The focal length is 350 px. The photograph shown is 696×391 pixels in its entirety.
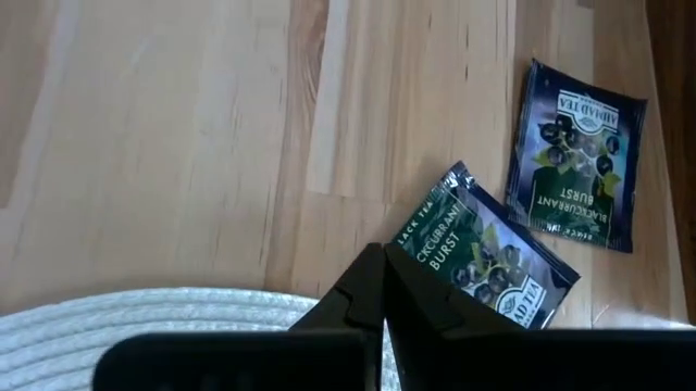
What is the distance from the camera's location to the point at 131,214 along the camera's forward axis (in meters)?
0.121

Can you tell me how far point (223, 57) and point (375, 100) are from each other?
0.202 ft

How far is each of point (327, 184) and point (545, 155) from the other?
9.8 centimetres

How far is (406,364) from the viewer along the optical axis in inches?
3.07

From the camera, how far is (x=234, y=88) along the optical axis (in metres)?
0.134

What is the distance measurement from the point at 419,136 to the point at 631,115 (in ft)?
0.362

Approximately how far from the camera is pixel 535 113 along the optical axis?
0.520 feet

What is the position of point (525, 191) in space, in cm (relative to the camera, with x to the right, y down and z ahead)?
(7.5, -0.2, 15.3)

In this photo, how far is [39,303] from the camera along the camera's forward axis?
0.366 ft

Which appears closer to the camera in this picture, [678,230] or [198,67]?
[198,67]

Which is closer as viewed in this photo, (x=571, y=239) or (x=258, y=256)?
(x=258, y=256)

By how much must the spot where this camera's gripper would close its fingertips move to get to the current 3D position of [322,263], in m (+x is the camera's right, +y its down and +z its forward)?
(-0.023, 0.006, 0.024)

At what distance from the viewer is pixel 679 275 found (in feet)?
0.552

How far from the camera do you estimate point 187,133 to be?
0.421ft

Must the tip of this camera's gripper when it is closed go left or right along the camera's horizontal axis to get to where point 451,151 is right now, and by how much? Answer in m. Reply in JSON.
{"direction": "right", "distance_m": 0.031}

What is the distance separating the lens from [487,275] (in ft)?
0.470

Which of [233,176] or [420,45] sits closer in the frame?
[233,176]

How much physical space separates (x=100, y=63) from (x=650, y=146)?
24.5 centimetres

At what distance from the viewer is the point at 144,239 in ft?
0.396

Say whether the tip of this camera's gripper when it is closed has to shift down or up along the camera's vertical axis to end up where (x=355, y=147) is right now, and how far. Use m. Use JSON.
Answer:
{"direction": "up", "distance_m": 0.038}

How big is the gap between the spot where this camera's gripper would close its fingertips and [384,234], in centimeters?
3.1

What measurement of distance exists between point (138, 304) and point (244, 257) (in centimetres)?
3.7

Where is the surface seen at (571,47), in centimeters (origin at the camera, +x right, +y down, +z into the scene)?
(10.6, -7.4, 17.2)

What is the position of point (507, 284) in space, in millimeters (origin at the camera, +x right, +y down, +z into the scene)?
(63, 36, 145)

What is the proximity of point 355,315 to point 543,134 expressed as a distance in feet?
0.447
